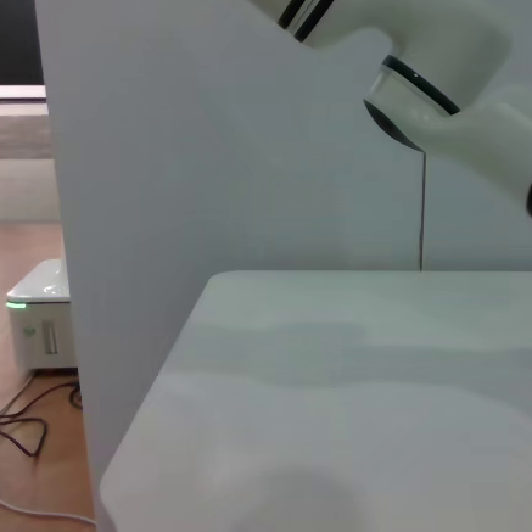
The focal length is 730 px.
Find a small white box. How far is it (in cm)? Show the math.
Location: (38, 301)
Endpoints: (35, 268), (44, 368)
Size in pixels = √((44 - 35)² + (368 - 268)²) = 100 px
Real size ≈ 30.6 cm
Distance = focal length · real size / size in pixels = 730 · 30.6 / 100 = 223.4 cm
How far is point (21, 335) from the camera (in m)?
2.084
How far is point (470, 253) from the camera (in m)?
0.806
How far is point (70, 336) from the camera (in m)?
2.098
